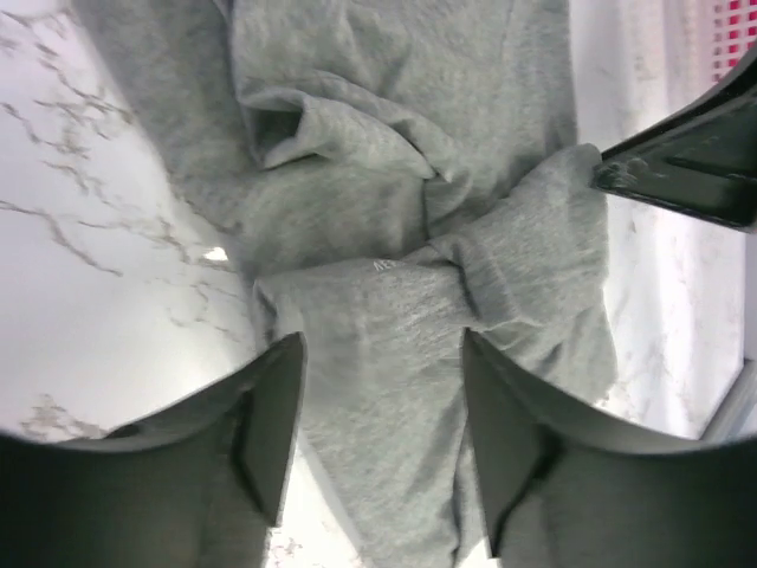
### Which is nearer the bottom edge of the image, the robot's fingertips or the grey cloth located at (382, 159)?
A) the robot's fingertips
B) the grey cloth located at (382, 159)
A) the robot's fingertips

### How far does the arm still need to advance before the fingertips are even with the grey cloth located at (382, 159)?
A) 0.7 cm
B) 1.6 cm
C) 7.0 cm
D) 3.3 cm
C) 7.0 cm

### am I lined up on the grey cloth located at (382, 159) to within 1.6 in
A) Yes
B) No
A) Yes

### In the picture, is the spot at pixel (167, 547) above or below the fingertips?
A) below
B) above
A) below

